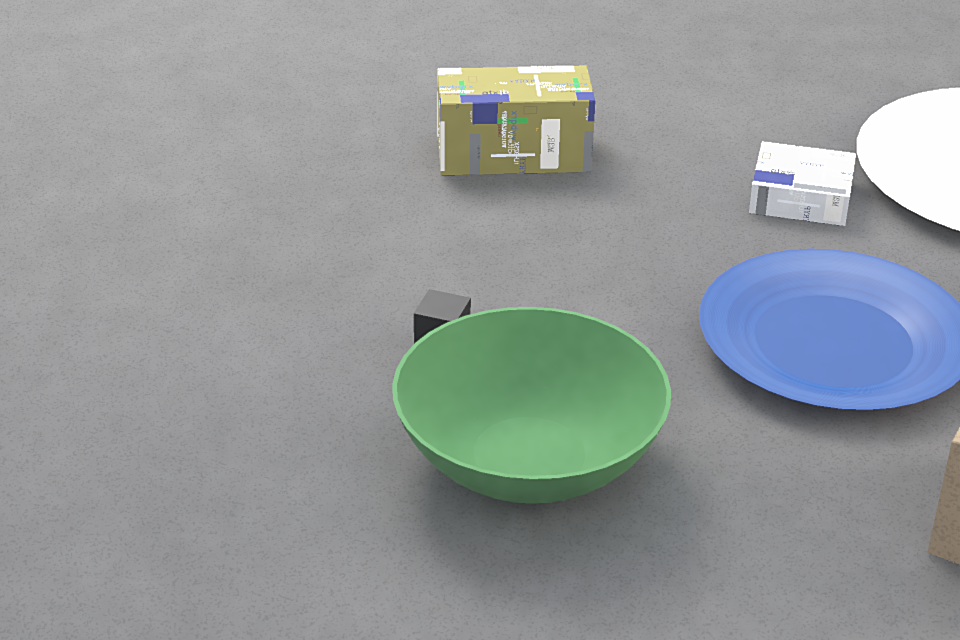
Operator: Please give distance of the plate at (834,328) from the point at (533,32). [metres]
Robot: About 0.54 metres.
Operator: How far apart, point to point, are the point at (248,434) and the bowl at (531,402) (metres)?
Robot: Just about 0.20 metres.
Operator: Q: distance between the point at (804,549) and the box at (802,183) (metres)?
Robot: Somewhere around 0.41 metres.
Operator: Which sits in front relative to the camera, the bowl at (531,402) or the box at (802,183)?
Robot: The bowl, it seems.
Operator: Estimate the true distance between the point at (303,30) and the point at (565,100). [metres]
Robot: Looks like 0.37 metres.
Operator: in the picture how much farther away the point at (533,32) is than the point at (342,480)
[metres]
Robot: The point at (533,32) sits 0.55 metres further back.
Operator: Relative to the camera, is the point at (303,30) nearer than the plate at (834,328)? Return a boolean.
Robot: false
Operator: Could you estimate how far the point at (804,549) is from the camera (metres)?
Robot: Roughly 1.10 metres.
